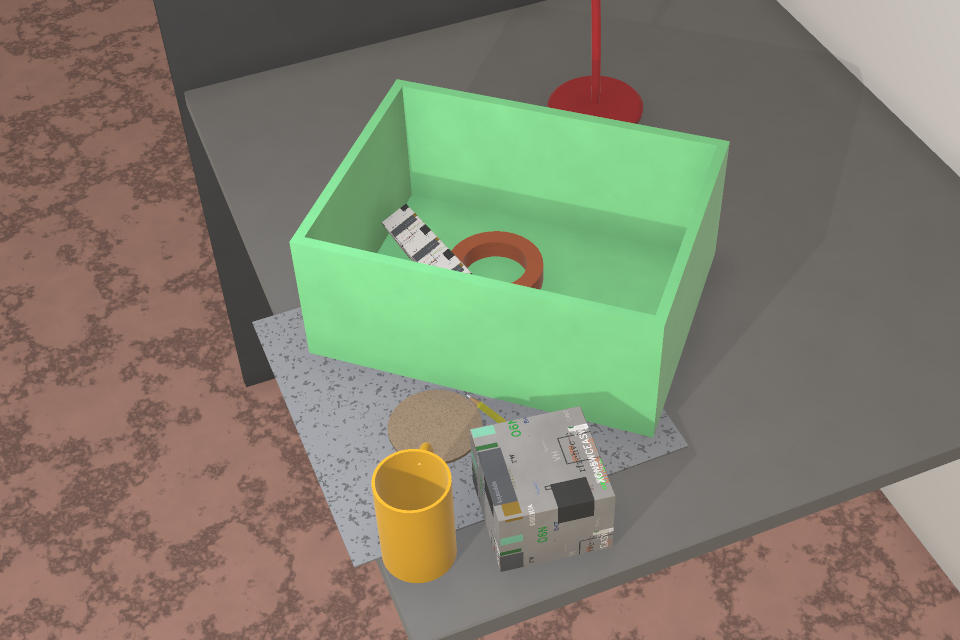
(1) How far from the camera would you say the box at pixel (x=542, y=488) is? Answer in a sentence.
Solution: The distance from the camera to the box at pixel (x=542, y=488) comes out to 1.3m.
(2) How far from the camera would you say the surface at (x=305, y=318) is? Answer in a sentence.
Solution: The distance from the camera to the surface at (x=305, y=318) comes out to 1.5m.
(3) How far from the camera would you say the coaster at pixel (x=435, y=423) is? Answer in a sentence.
Solution: The distance from the camera to the coaster at pixel (x=435, y=423) comes out to 1.4m.
(4) How far from the camera would you say the surface at (x=549, y=179) is? Answer in a sentence.
Solution: The distance from the camera to the surface at (x=549, y=179) comes out to 1.6m.
